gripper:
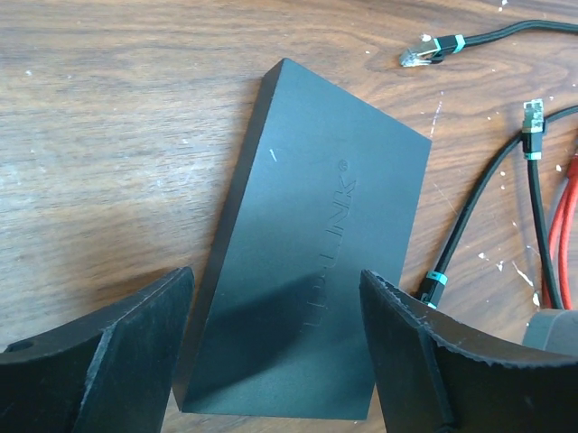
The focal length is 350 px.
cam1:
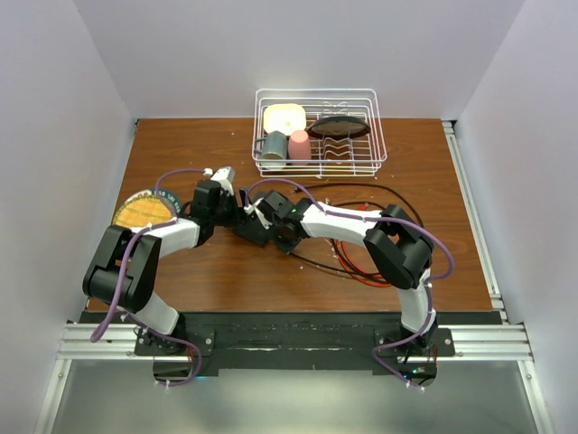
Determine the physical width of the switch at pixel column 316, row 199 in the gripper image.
10.1 centimetres
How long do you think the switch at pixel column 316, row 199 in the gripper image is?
15.6 centimetres
